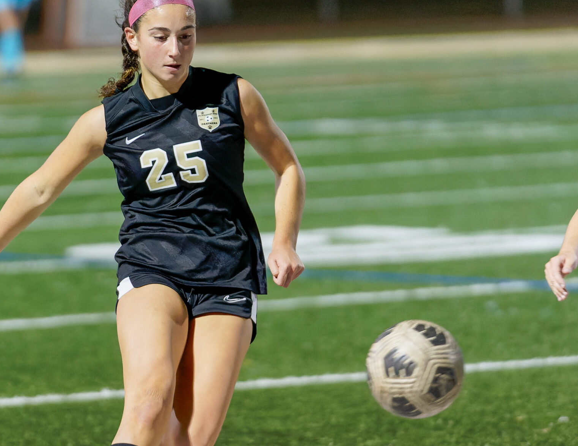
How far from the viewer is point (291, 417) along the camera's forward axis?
49.0ft

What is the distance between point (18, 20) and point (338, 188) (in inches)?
1458

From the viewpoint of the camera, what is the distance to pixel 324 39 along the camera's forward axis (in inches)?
2807

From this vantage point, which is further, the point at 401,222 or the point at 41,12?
the point at 41,12

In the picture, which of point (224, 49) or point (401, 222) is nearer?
point (401, 222)

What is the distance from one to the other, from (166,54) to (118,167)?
19.2 inches

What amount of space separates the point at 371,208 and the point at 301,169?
17.5 metres

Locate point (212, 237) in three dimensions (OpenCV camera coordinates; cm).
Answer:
(-26, 5, 1065)

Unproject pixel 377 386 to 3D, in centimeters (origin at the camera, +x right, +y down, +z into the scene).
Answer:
(30, 56, 1067)

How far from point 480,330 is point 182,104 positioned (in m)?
7.83

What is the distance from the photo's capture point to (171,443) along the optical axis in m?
10.3

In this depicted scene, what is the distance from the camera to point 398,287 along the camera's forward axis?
2097cm

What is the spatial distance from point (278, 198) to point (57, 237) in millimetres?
15494

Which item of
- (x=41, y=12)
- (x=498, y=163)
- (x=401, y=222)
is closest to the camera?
(x=401, y=222)

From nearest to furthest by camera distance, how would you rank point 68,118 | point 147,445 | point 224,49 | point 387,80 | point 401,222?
point 147,445, point 401,222, point 68,118, point 387,80, point 224,49

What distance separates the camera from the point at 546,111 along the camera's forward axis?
42602mm

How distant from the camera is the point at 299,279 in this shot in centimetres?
2195

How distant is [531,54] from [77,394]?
47843mm

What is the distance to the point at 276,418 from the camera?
14.9 meters

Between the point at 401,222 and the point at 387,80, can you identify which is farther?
the point at 387,80

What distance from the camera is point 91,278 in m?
22.5

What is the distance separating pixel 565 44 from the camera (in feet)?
214

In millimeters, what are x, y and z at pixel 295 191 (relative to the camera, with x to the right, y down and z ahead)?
(23, -108, 10918)
